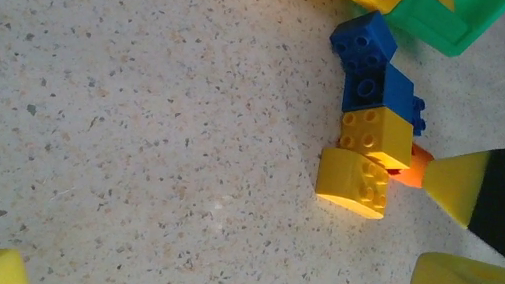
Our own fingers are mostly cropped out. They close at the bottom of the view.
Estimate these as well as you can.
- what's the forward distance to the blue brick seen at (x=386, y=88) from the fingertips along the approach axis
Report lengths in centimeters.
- 17.5cm in the pointing direction.
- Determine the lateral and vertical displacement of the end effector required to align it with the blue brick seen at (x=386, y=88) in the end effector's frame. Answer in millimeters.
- Go 111mm right and 20mm down.
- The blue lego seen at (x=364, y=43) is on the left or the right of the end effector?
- That's right.
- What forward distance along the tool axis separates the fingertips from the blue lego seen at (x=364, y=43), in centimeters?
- Something like 19.1cm.
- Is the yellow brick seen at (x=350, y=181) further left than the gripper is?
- nope
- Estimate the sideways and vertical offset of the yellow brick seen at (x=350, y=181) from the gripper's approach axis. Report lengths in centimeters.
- It's 8.3cm right and 6.8cm down.
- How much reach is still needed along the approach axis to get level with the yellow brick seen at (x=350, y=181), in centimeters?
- Roughly 13.6cm.
